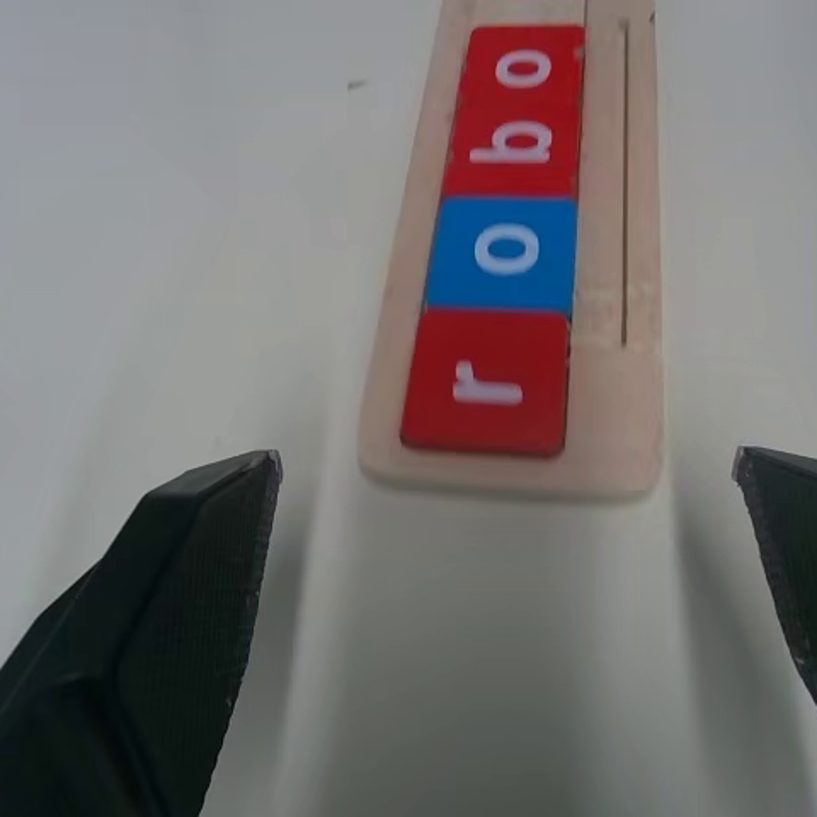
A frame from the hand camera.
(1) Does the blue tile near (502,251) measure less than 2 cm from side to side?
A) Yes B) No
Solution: B
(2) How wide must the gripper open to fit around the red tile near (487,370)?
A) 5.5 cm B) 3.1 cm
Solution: B
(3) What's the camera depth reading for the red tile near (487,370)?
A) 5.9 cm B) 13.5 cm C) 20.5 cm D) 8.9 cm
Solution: B
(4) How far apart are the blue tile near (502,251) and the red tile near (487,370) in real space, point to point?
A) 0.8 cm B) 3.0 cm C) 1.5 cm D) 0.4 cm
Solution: B
